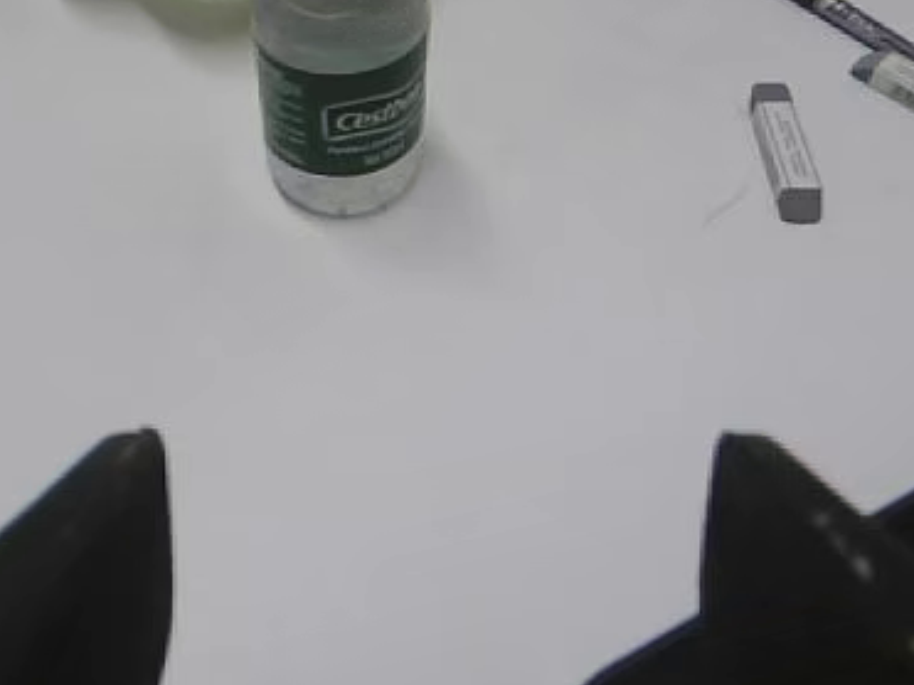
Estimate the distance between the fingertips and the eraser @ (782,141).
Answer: I estimate 39.3 cm.
